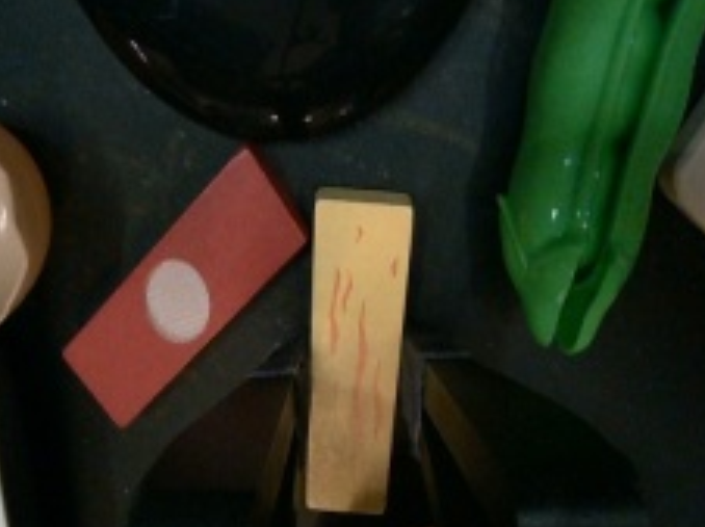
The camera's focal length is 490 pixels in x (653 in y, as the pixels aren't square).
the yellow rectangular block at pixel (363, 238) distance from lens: 12.7 cm.
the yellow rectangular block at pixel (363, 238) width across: 2.4 cm.
